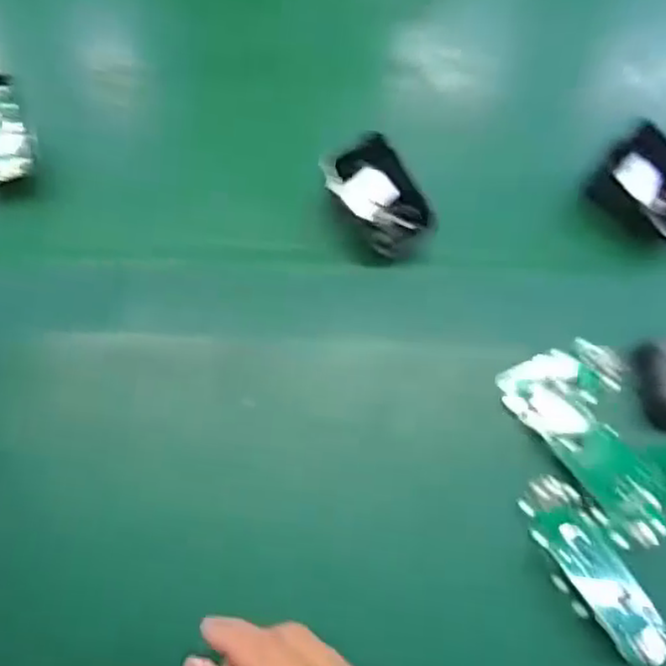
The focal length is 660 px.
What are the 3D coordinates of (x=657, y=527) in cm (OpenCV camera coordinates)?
(15.6, 9.6, 34.6)

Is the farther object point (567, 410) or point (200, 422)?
point (200, 422)

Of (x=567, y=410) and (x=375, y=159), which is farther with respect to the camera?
(x=375, y=159)

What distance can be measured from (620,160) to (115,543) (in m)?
0.431

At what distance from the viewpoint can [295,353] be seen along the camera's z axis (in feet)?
1.847

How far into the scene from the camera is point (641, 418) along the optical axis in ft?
1.230

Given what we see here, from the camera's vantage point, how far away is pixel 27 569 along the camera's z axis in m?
0.443

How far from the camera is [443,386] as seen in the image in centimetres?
53.7

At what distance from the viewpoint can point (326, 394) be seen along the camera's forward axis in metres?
0.553

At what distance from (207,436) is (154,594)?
0.129 meters

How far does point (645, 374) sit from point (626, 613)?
4.89 inches

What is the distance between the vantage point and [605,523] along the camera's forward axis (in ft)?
1.139

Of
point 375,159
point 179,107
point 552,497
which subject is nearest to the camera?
point 552,497

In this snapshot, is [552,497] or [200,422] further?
[200,422]

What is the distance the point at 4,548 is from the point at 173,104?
491mm

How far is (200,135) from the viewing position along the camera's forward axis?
735 millimetres

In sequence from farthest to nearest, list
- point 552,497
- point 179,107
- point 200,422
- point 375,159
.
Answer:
point 179,107 > point 200,422 > point 375,159 > point 552,497

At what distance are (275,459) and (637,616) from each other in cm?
29.1

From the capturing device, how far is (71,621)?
0.455m

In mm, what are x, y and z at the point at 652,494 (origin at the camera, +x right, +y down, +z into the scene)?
(156, 81, 352)

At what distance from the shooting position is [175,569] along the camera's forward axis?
0.506 meters

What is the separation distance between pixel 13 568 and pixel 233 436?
0.636 feet

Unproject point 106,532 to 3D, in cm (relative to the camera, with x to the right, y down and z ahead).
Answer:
(-17.5, 15.4, 48.7)
